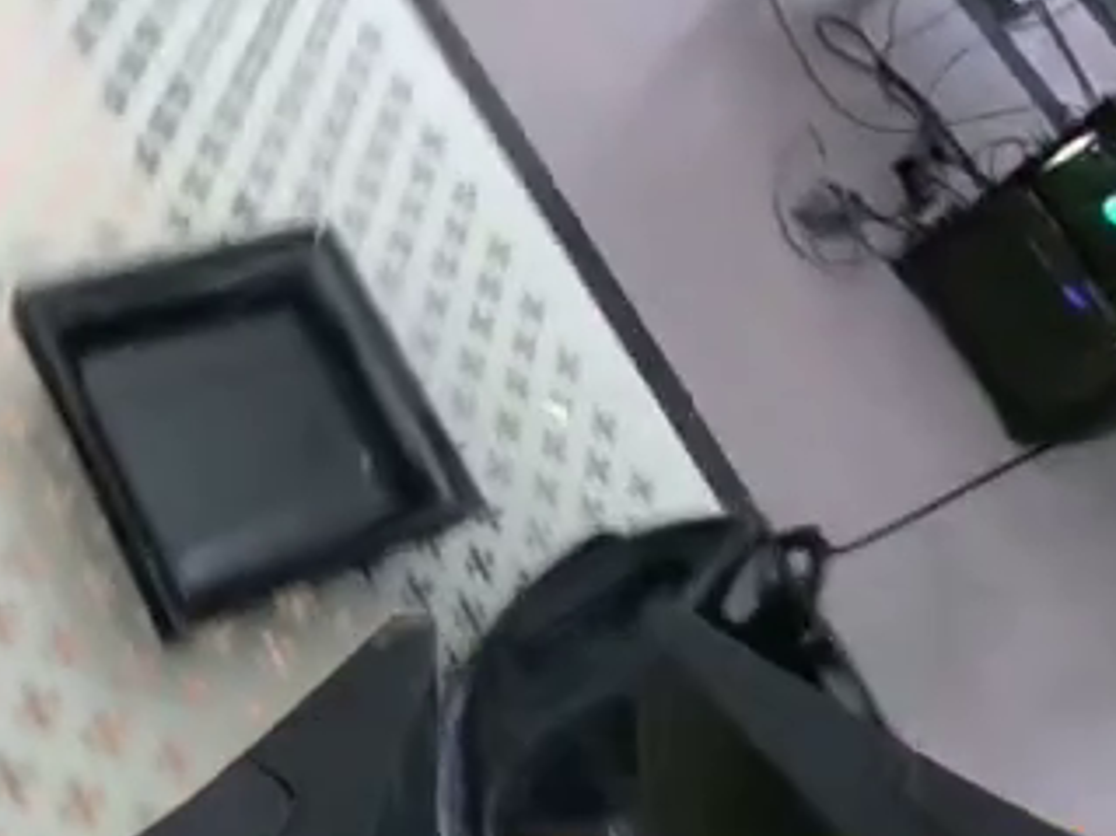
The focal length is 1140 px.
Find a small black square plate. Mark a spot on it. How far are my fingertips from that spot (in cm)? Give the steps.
Where the fingertips would meet: at (528, 655), depth ≈ 10.9 cm
Small black square plate: at (267, 456), depth ≈ 19.6 cm
Forward = object depth - fingertip depth = 19.6 - 10.9 = 8.7 cm
Right of the fingertips ≈ -3.7 cm
Down from the fingertips ≈ -2.0 cm
Total distance = sqrt(forward^2 + right^2 + down^2) = sqrt(8.7^2 + (-3.7)^2 + (-2.0)^2) = 9.7 cm
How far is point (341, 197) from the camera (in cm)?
24.7
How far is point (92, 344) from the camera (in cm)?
19.1
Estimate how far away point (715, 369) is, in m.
1.848
